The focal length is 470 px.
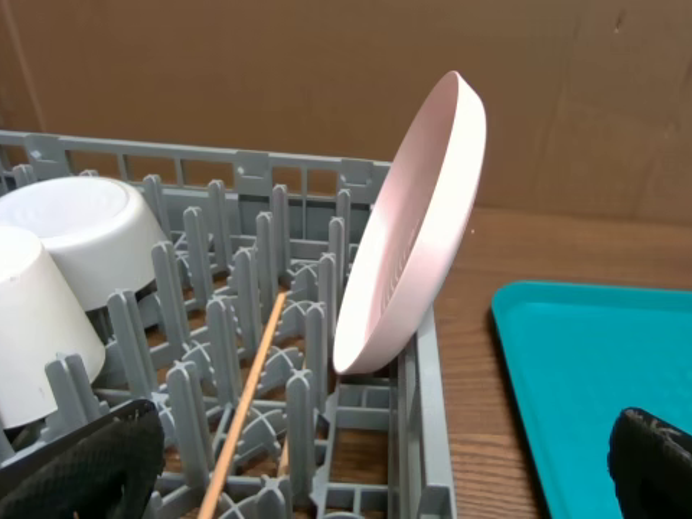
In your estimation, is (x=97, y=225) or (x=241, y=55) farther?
(x=241, y=55)

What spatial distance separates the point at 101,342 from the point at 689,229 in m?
0.660

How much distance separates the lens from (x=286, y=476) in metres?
0.234

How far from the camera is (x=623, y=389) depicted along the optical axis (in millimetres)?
326

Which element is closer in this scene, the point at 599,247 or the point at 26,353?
the point at 26,353

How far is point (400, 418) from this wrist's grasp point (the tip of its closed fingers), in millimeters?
143

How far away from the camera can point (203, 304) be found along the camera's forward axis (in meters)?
0.392

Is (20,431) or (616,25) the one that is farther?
(616,25)

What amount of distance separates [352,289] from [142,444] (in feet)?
0.794

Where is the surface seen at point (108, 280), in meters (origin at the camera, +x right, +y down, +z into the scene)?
(-0.151, 0.013, 0.314)

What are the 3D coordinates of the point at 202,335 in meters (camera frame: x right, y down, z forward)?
(-0.101, 0.054, 0.343)

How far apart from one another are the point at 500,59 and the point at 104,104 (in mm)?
477

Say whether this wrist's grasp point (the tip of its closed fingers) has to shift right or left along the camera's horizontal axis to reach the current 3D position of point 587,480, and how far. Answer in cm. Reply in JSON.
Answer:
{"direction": "right", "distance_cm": 13.5}

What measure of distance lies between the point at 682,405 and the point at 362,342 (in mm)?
239

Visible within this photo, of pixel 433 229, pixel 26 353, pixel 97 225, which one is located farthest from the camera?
pixel 97 225

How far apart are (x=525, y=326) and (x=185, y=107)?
46.8 centimetres

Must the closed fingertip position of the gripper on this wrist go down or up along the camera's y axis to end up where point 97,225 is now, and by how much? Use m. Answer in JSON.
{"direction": "up", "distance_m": 0.056}

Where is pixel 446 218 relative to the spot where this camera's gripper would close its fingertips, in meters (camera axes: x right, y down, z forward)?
(0.033, -0.051, 0.094)

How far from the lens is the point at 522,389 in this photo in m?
0.314

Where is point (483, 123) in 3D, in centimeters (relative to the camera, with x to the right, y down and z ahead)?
(6.0, -6.0, 20.0)

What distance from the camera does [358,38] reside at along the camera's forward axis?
0.518 meters

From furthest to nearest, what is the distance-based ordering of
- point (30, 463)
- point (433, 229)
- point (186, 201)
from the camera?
point (186, 201)
point (433, 229)
point (30, 463)

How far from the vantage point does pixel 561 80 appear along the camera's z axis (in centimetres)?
51.3

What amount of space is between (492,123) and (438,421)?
45.9 cm

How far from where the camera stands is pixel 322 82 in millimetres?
551

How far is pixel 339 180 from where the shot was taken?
0.435 m

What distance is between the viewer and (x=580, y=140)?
546 mm
